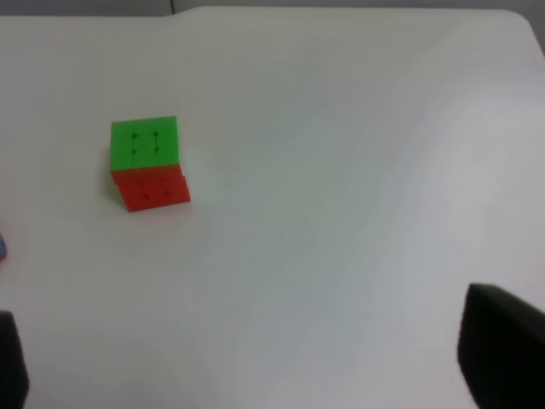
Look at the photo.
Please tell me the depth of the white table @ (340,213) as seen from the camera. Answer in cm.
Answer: 44.9 cm.
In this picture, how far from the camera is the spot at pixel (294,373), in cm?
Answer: 37.1 cm.
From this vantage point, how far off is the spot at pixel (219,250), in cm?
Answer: 42.7 cm.
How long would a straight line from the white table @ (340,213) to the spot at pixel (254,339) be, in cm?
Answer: 13.4 cm.
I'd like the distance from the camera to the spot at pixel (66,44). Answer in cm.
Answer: 57.2 cm.
